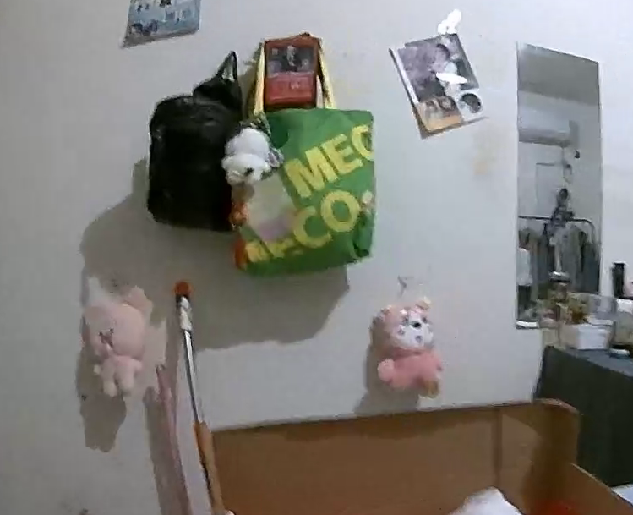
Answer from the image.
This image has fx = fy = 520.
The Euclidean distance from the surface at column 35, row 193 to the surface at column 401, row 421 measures 125 cm.
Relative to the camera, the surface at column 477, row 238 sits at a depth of 138 cm.
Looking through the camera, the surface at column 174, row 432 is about 128 cm away.
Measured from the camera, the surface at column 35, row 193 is 129 cm away.
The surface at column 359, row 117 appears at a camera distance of 120 cm.
